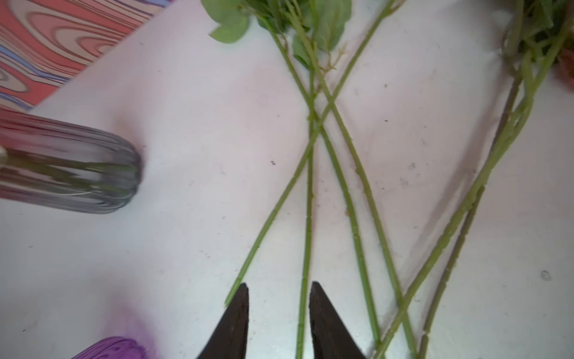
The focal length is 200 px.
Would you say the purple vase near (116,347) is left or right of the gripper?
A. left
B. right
A
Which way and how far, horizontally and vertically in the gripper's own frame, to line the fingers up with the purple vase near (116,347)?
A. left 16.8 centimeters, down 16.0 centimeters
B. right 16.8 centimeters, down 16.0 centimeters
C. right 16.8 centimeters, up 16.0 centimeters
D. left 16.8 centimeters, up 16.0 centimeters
A
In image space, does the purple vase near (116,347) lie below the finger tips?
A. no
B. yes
B
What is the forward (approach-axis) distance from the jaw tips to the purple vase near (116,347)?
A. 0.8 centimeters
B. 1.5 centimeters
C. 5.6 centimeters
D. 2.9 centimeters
C
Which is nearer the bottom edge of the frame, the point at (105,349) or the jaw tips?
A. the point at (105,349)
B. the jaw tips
A
